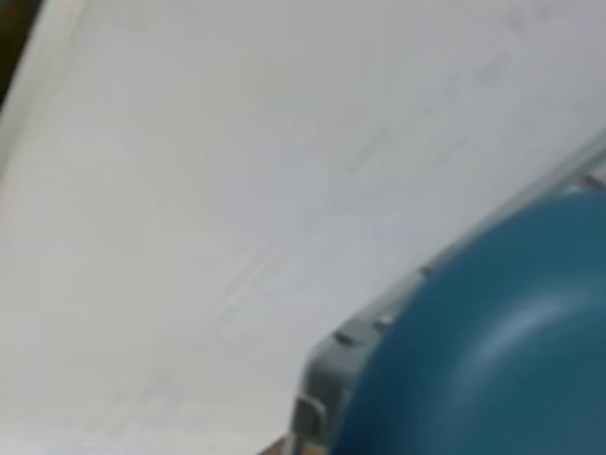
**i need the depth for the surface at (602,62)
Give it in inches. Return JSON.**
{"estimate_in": 16.2}

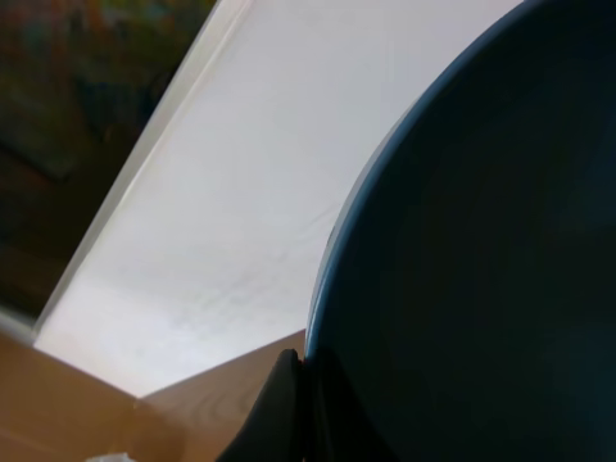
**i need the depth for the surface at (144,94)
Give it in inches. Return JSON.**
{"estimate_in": 69.2}

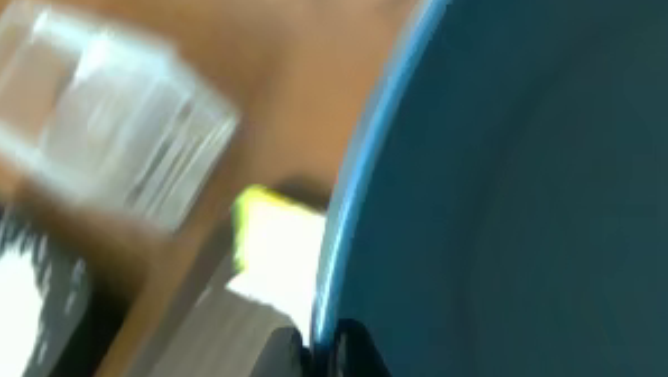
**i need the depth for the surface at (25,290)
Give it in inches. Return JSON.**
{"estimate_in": 26.5}

